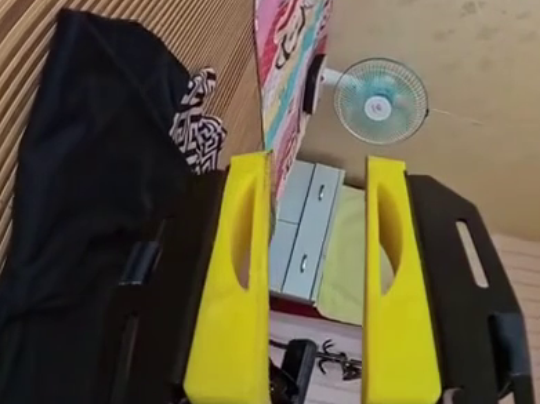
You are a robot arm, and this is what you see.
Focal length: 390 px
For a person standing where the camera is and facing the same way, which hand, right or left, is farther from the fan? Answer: left
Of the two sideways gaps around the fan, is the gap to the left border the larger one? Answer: yes
